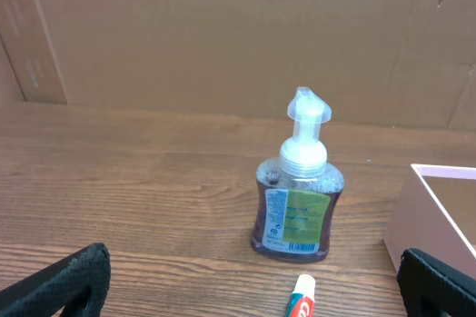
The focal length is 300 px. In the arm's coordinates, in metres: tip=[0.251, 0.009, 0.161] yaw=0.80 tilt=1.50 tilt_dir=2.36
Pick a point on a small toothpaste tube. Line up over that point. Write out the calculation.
Small toothpaste tube: pixel (302, 298)
Going straight down, the gripper lands: below the picture
Offset right in the picture ~ 0.049 m
Offset up in the picture ~ 0.089 m
Picture right, in the arm's axes = (cos(yaw), sin(yaw)) = (cos(0.80), sin(0.80)) = (0.697, 0.717)
Picture up, in the arm's axes = (-sin(yaw), cos(yaw)) = (-0.717, 0.697)
Move = offset right * picture right + offset up * picture up = 0.049 * (0.697, 0.717) + 0.089 * (-0.717, 0.697) = (-0.030, 0.097) m
Target = tip + move = (0.251, 0.009) + (-0.030, 0.097) = (0.221, 0.106) m
Distance to move = sqrt((-0.030)**2 + 0.097**2) = 0.102 m
Lined up before moving (within 0.02 m)? 0.102 >= 0.02, so no
